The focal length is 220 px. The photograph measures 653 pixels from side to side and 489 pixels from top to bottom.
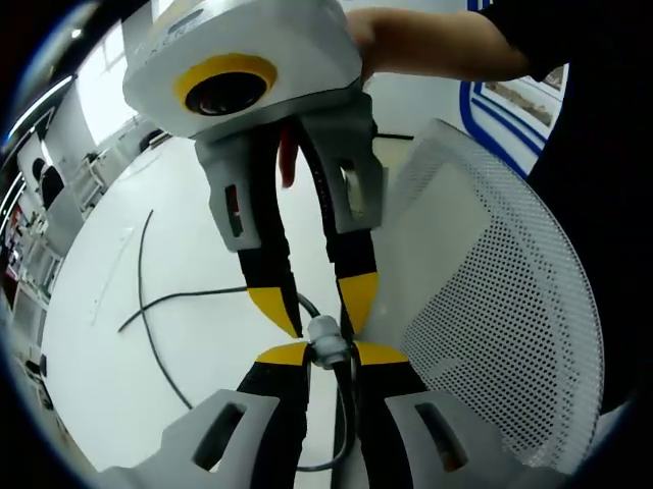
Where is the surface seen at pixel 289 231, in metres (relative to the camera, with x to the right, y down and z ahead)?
(-0.071, -0.024, 0.374)

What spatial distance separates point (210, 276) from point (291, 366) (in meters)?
0.303

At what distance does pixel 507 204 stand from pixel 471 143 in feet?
0.214

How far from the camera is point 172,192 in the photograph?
1.614 feet

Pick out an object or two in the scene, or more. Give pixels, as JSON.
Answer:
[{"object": "pale grey plastic cable gland", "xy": [327, 339]}]

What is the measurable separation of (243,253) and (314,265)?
22.8 cm

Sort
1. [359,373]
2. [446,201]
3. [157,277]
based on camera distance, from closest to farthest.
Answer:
1. [359,373]
2. [446,201]
3. [157,277]

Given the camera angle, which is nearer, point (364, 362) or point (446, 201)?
point (364, 362)

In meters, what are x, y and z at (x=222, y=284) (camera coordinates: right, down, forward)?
(-0.171, 0.063, 0.312)

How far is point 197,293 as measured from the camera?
30.2 centimetres

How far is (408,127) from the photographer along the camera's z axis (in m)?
1.921

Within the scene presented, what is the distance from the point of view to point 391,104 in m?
1.731

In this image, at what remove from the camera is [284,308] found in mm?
114

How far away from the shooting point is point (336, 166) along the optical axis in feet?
0.288

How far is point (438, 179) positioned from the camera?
0.611ft

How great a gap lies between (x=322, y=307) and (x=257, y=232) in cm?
21.0

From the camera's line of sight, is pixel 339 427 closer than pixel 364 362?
No

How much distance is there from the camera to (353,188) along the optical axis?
92 millimetres
